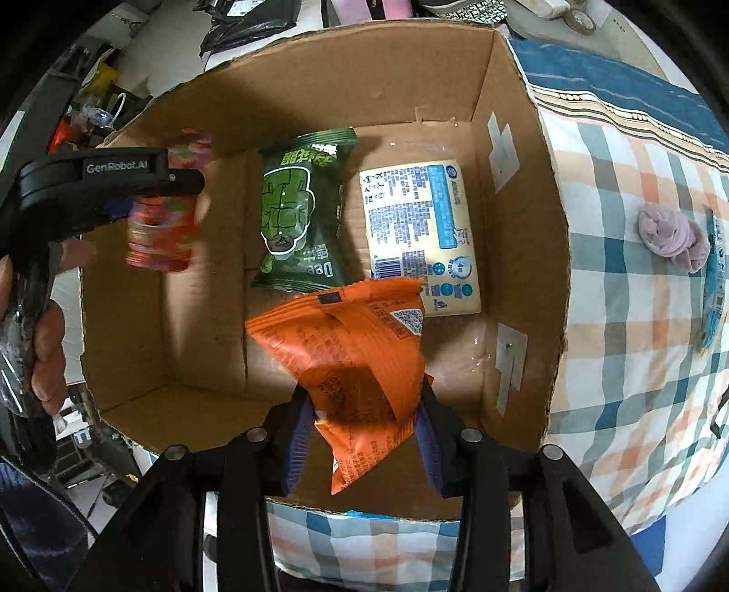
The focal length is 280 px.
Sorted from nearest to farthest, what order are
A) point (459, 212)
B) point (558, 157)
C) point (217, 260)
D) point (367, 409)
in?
point (367, 409)
point (459, 212)
point (558, 157)
point (217, 260)

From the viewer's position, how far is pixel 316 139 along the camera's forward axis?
6.40 inches

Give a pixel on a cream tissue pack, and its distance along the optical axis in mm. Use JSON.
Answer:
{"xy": [421, 237], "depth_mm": 148}

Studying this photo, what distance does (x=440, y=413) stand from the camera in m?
0.087

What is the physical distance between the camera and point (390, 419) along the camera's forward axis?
95 millimetres

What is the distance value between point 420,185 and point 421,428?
0.409 feet

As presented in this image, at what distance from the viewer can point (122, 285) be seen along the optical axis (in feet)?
0.651

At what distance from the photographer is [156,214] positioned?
0.125 metres

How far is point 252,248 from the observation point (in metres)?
0.224

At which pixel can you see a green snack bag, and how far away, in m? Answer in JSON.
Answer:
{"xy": [296, 213], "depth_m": 0.166}

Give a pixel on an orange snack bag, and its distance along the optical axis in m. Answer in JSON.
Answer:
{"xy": [351, 355], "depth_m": 0.091}

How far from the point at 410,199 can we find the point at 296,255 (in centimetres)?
7.8

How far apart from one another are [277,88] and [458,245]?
0.515 feet

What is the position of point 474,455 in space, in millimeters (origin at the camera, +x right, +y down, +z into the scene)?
(30, 40, 64)

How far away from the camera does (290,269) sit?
17.9cm

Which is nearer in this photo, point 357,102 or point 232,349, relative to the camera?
point 357,102

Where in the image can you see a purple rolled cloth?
(672, 234)

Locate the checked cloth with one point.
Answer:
[628,342]

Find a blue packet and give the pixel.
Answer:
(713, 286)

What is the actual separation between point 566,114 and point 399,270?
22.4 cm

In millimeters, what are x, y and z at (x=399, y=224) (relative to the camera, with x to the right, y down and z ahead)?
(20, -46, 150)

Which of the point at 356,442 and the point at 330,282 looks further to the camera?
the point at 330,282

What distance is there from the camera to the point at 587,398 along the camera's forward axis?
175mm
